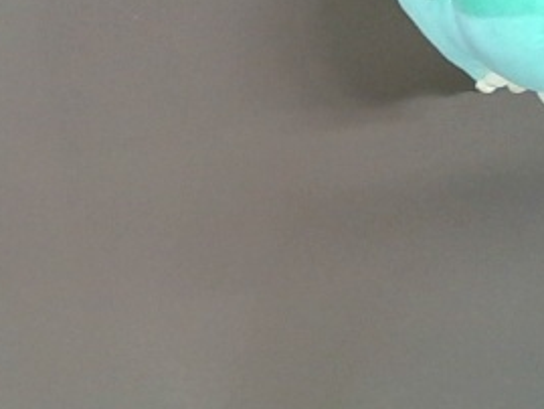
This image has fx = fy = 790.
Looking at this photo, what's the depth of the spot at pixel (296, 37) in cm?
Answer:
Looking through the camera, the spot at pixel (296, 37) is about 57.2 cm away.
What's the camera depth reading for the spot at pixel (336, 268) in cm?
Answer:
The estimated depth of the spot at pixel (336, 268) from the camera is 64.3 cm.
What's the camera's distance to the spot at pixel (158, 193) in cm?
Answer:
Seen from the camera, the spot at pixel (158, 193) lies at a depth of 60.5 cm.
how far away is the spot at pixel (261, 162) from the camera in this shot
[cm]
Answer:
The spot at pixel (261, 162) has a depth from the camera of 60.5 cm.
